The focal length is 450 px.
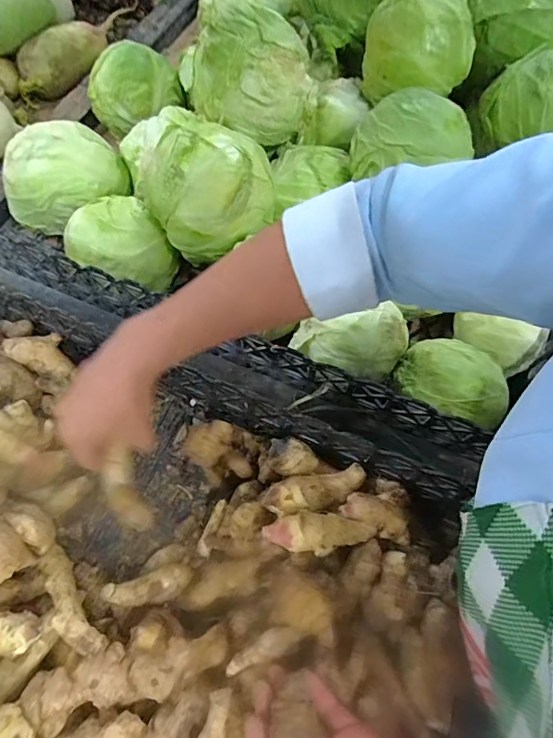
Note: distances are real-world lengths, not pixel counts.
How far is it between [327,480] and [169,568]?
0.582ft

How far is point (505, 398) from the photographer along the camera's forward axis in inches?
18.74

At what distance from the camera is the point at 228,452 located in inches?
19.73

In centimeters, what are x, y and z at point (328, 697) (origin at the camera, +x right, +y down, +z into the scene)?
(4.0, 25.5, 35.3)

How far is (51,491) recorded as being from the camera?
0.483 meters

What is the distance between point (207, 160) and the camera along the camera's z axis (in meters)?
0.475

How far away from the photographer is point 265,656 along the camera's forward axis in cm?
36.5

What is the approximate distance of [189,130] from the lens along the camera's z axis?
48.7cm

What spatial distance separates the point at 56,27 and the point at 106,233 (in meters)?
0.516

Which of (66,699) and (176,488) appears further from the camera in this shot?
(176,488)

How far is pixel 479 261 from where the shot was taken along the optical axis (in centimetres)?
24.9

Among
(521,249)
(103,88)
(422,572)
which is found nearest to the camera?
(521,249)

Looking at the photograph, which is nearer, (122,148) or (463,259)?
(463,259)

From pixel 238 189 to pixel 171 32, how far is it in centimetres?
60.7

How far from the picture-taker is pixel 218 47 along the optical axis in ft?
1.842

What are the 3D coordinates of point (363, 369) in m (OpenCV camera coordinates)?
(0.093, 0.001, 0.488)

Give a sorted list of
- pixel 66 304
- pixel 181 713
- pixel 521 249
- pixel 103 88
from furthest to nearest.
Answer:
pixel 103 88 → pixel 66 304 → pixel 181 713 → pixel 521 249

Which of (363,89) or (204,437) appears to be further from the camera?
(363,89)

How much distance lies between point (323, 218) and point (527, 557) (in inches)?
9.14

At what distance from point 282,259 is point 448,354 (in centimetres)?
24.9

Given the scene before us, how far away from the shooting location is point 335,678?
370 mm

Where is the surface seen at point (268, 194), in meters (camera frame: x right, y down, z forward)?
(-0.009, -0.199, 0.518)

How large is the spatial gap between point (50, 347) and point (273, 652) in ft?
1.314
